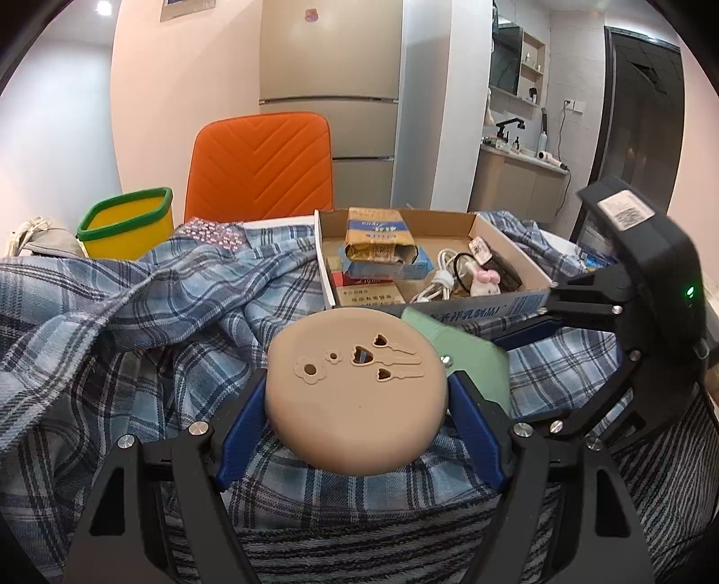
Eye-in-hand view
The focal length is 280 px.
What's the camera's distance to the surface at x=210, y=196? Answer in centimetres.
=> Around 56 centimetres.
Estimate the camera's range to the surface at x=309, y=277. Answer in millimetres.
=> 298 millimetres.
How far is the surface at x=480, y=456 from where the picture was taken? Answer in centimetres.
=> Approximately 7 centimetres.
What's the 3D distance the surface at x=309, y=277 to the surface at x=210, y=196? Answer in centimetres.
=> I get 46 centimetres.
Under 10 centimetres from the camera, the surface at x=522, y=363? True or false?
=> False
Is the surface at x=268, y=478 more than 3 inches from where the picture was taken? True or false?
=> True
